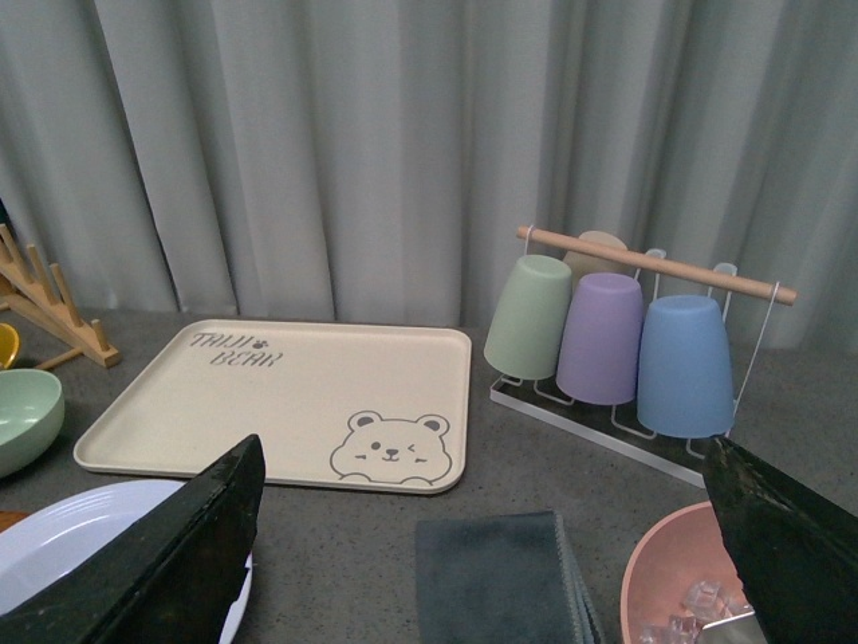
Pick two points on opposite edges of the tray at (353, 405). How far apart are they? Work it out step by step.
Physical span ≈ 38.0 cm
Edges: (121, 394), (465, 413)
Span in pixels = √((465 − 121)² + (413 − 394)²) = 345 px
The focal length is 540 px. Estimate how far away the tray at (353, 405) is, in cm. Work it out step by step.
Depth = focal length × physical span / span in pixels = 540 × 38.0 / 345 = 59.5 cm
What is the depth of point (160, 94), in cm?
59.7
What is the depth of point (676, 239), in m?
0.666
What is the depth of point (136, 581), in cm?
6.4
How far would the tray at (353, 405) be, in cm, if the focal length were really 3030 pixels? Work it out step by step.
Depth = focal length × physical span / span in pixels = 3030 × 38.0 / 345 = 333.7 cm
